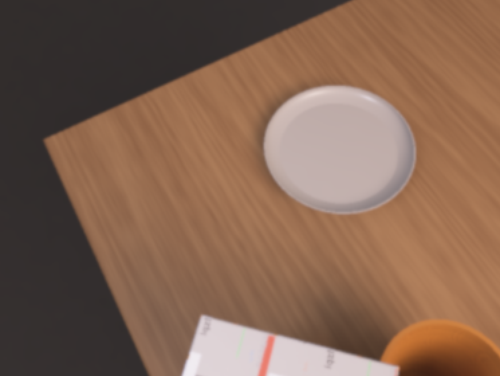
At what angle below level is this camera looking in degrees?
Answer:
62 degrees
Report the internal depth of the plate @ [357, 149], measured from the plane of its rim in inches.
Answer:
0.4 in
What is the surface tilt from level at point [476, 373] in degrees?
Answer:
82 degrees
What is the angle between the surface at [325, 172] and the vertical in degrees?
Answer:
90 degrees
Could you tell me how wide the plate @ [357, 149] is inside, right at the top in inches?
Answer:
5.6 in
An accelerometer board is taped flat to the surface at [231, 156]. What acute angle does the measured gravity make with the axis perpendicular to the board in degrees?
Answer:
0 degrees
